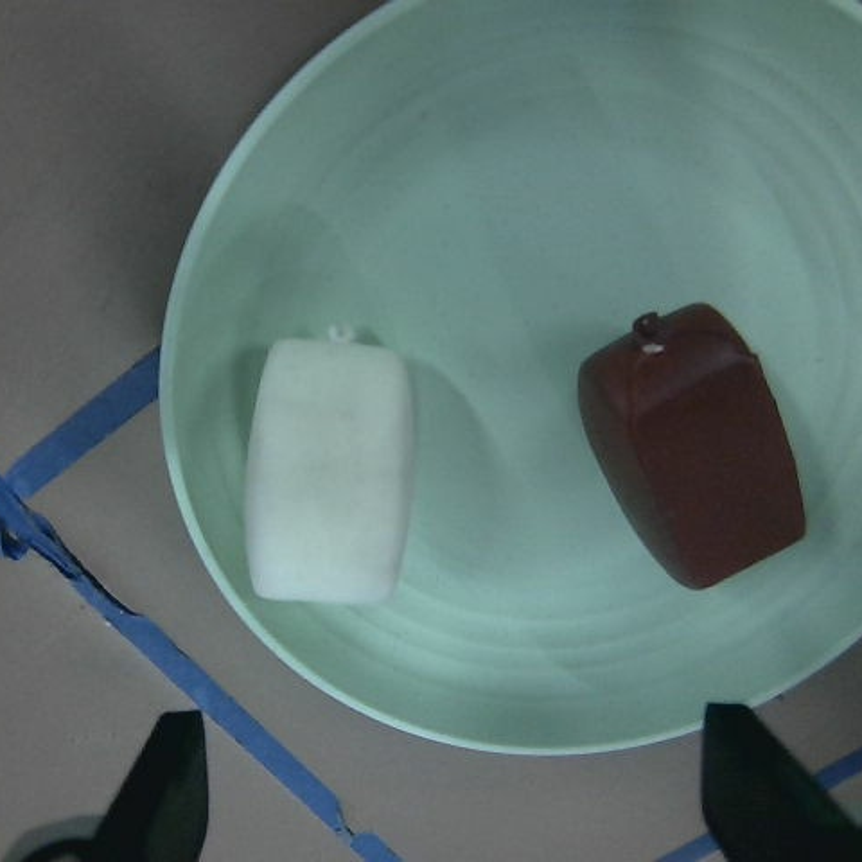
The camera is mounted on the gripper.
What does the dark reddish-brown bun at (695, 466) measure across?
(A) 3.3 in
(B) 6.9 in
(C) 1.6 in
Answer:
C
How big is the dark reddish-brown bun at (695, 466) along its longest side?
(A) 2.4 in
(B) 1.3 in
Answer:
A
What depth does the camera see the dark reddish-brown bun at (695, 466) at?
(A) 15.0 in
(B) 32.1 in
(C) 68.9 in
(D) 7.0 in
Answer:
D
how far is the pale green plate at (523, 216) from the white bun at (329, 469) in real life
(A) 5.7 in
(B) 3.0 in
(C) 1.6 in
Answer:
B
